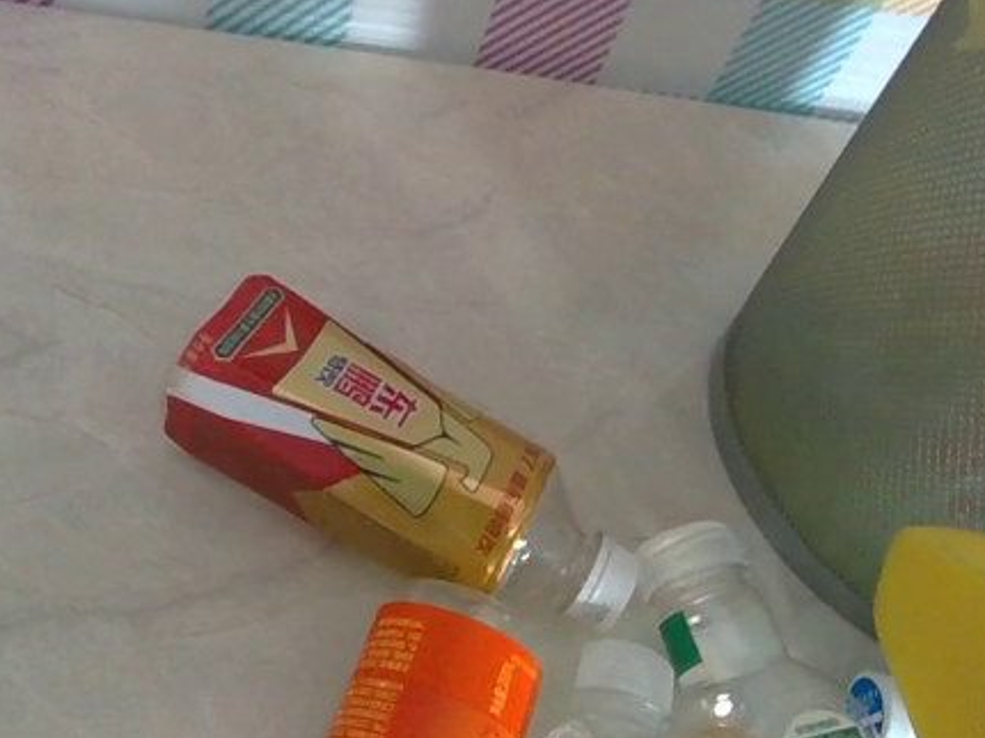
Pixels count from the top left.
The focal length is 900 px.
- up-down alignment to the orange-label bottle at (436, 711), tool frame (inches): down 6.5
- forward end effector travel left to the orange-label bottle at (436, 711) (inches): 4.2
